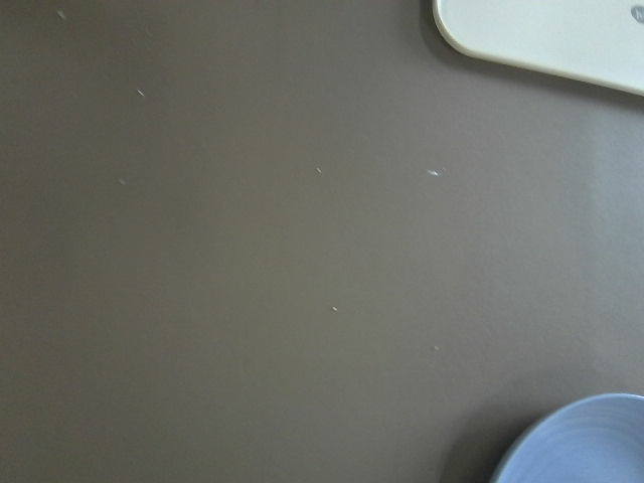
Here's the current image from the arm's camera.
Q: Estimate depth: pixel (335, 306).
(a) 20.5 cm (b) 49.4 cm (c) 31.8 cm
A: c
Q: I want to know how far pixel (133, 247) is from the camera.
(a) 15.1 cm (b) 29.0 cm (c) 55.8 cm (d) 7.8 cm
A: b
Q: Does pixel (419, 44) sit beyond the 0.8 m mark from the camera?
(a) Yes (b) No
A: b
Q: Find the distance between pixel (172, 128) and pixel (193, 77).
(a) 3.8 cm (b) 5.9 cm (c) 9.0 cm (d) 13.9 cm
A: a
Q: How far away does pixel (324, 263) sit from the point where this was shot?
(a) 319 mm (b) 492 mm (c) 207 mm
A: a
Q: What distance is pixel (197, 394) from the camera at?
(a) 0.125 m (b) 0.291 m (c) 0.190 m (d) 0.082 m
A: b
